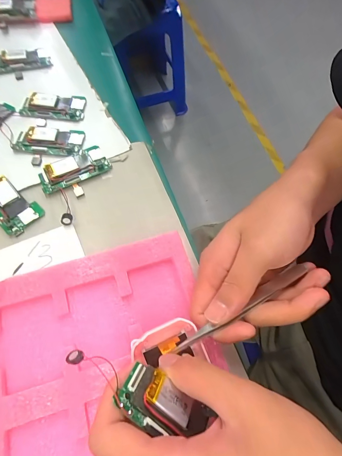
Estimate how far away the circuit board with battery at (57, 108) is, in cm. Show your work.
Edges: (23, 104), (84, 109)
True size: about 7.4 cm
Apparent size = sqrt((84 - 23)^2 + (109 - 104)^2) = 61 px
Focal length: about 280 px
Depth = focal length * true size / apparent size = 280 * 7.4 / 61 = 34.0 cm
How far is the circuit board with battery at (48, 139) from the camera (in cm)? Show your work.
Edges: (17, 138), (83, 144)
True size: about 7.3 cm
Apparent size = sqrt((83 - 17)^2 + (144 - 138)^2) = 66 px
Depth = focal length * true size / apparent size = 280 * 7.3 / 66 = 31.0 cm
